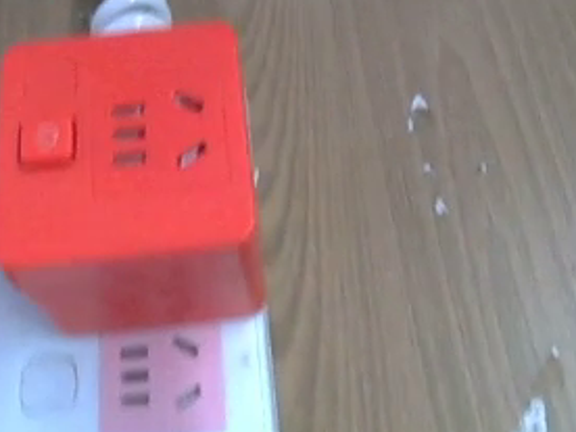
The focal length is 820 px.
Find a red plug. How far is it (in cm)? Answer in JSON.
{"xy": [124, 193], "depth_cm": 18.2}
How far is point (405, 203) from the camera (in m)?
0.270
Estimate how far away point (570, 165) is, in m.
0.272
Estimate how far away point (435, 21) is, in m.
0.305
